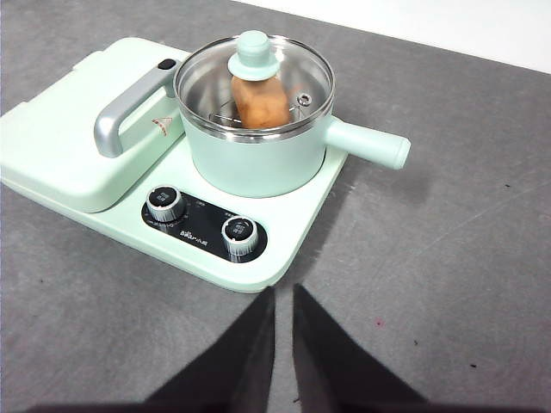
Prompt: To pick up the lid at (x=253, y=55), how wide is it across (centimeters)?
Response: 10.2 centimeters

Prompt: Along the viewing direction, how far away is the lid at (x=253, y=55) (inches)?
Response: 13.6 inches

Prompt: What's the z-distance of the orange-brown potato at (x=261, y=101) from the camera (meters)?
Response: 0.374 meters

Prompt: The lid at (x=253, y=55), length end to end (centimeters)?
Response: 15.1 centimeters

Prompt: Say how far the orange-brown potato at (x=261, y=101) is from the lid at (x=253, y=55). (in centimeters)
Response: 4.3 centimeters

